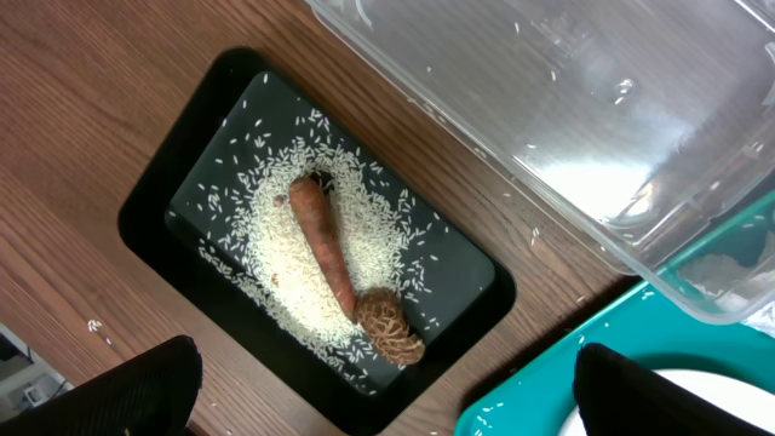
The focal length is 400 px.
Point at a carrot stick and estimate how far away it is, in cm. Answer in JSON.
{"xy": [308, 200], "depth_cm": 29.6}
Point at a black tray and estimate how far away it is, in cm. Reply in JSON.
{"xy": [361, 391], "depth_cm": 34.7}
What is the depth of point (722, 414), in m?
0.062
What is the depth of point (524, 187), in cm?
29.4
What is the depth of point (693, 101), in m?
0.264
